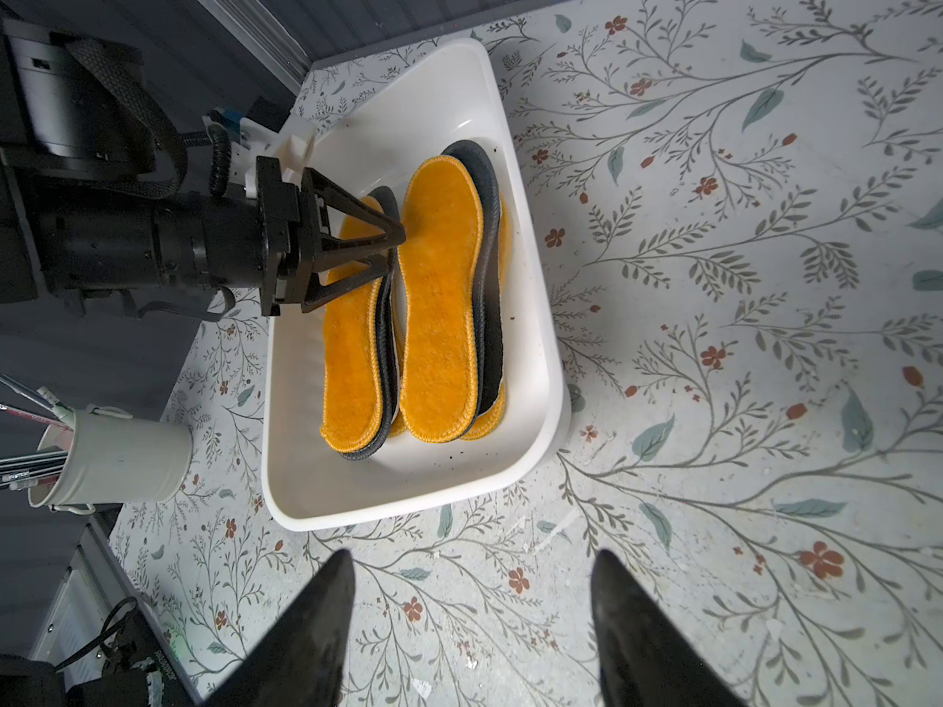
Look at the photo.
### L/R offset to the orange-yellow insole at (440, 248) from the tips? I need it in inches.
1.2 in to the left

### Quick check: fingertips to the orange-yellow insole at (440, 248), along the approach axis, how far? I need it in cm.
25.5 cm

